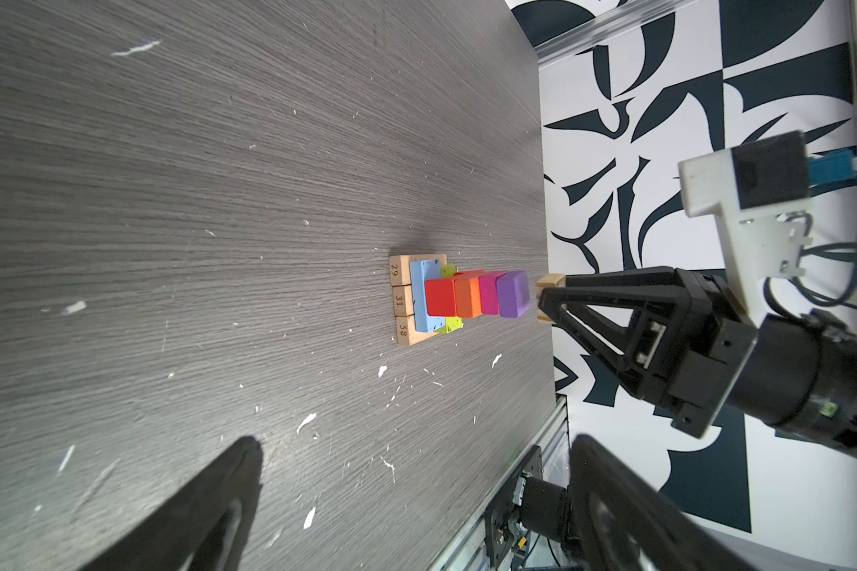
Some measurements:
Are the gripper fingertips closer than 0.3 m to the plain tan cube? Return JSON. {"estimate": true}
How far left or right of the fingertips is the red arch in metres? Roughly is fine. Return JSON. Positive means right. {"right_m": 0.03}
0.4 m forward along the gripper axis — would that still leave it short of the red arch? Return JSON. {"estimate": false}
